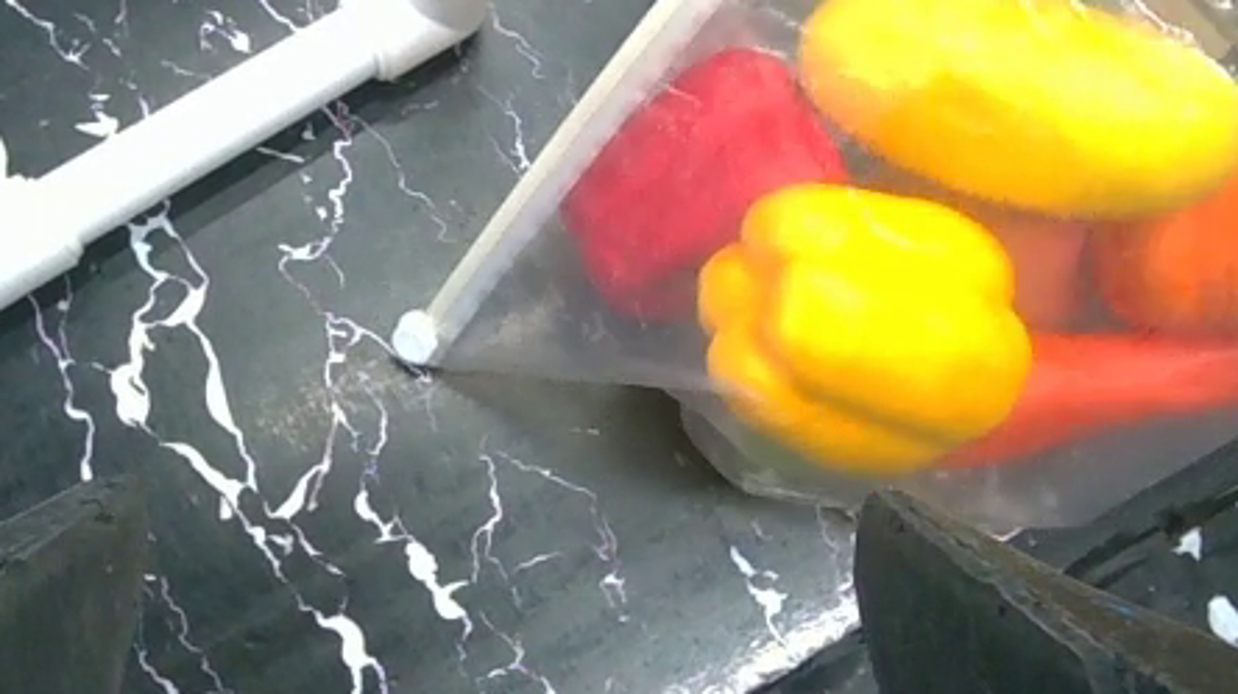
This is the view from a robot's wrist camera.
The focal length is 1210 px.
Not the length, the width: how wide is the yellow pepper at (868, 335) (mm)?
86 millimeters
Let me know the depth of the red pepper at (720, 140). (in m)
0.299 meters
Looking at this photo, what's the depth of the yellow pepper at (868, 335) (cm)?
30.4 centimeters
